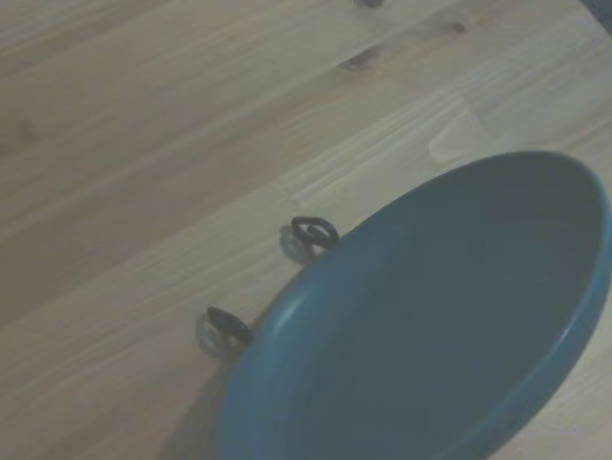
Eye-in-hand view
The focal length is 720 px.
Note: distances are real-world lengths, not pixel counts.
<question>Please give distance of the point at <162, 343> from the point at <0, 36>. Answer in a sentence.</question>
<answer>As the crow flies, the point at <162, 343> to the point at <0, 36> is 8.5 in.</answer>
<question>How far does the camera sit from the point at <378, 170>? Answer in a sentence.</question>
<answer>The z-distance from the camera to the point at <378, 170> is 17.4 in.</answer>
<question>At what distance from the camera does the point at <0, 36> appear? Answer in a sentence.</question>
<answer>The camera's distance to the point at <0, 36> comes out to 17.4 in.</answer>
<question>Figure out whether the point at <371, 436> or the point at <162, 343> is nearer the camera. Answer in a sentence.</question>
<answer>Depth-wise, of the point at <162, 343> and the point at <371, 436>, the nearer is the point at <371, 436>.</answer>
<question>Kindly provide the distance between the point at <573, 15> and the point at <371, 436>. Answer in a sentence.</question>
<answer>The real-world distance between the point at <573, 15> and the point at <371, 436> is approximately 13.0 in.</answer>
